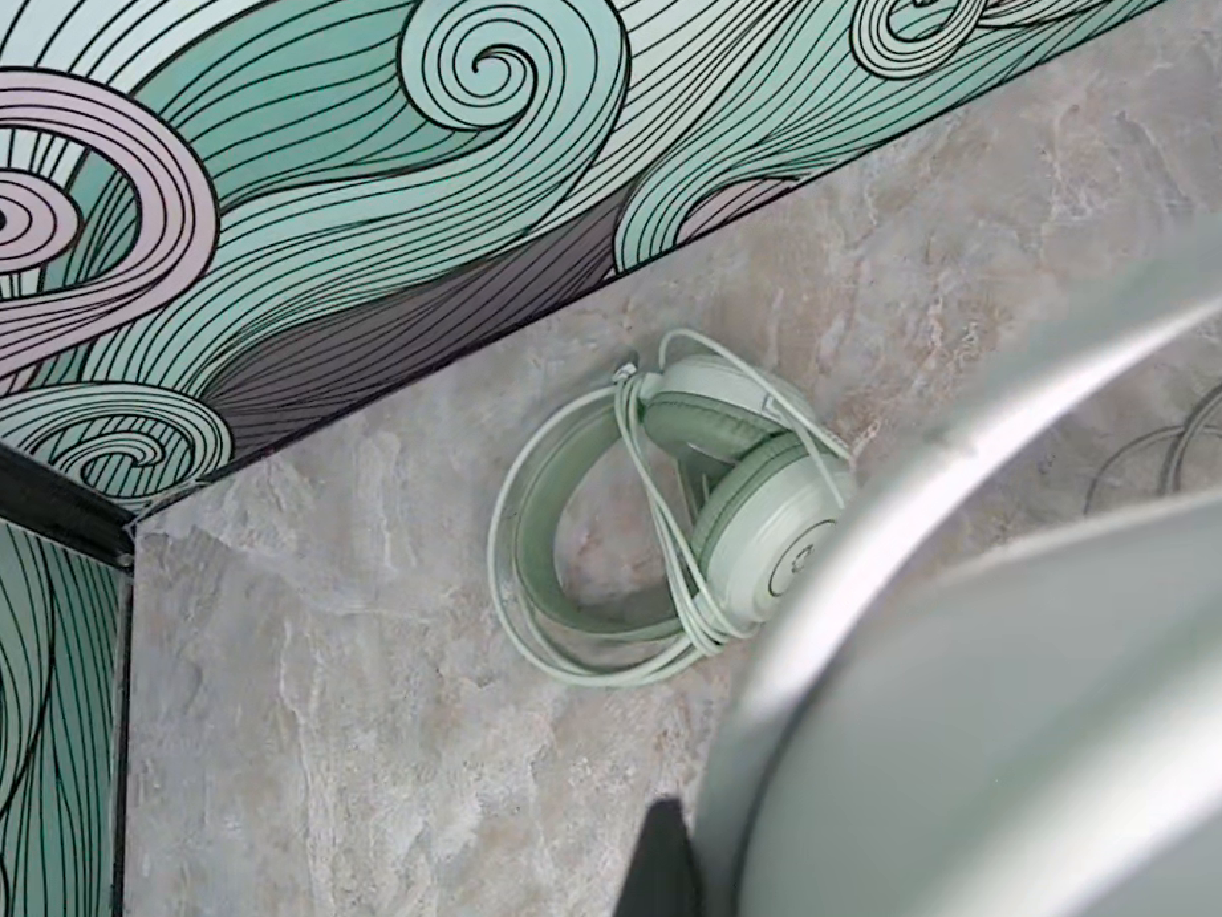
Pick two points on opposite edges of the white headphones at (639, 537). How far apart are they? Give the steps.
Real span ~ 23.4 cm
Opposite edges: (533, 664), (773, 377)
Apparent span = sqrt((773 - 533)**2 + (664 - 377)**2) = 374 px
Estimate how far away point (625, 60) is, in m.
0.60
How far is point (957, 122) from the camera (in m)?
0.68
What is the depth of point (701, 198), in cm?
70.3
